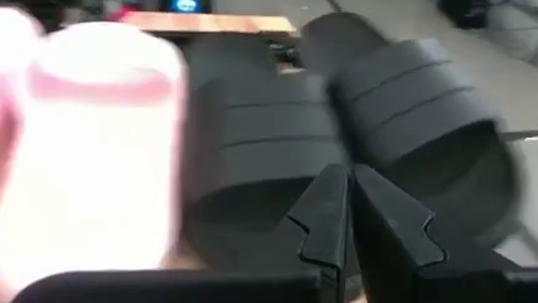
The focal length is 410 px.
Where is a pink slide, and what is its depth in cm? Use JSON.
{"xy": [88, 202], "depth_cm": 20.5}
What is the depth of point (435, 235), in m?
0.07
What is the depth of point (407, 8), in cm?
360.9
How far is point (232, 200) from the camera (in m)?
0.21
